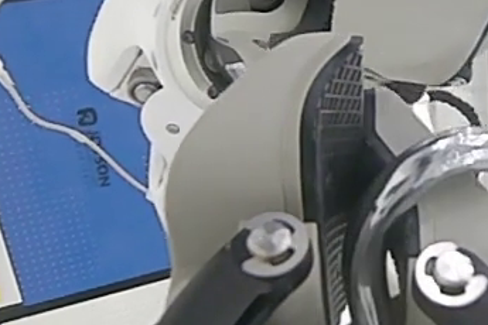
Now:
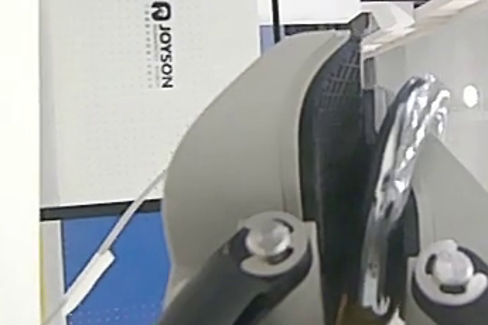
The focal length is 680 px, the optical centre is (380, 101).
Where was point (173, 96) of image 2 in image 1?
out of view
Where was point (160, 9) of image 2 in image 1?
out of view
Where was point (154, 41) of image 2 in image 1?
out of view
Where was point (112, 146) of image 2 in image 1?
out of view
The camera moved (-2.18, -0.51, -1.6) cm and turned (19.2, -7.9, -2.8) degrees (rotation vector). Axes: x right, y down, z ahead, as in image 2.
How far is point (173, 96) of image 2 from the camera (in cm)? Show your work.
In image 1: out of view, so can't triangulate
Depth ≈ 303.3 cm
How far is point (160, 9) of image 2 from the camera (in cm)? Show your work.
In image 1: out of view, so can't triangulate
Depth ≈ 304.0 cm
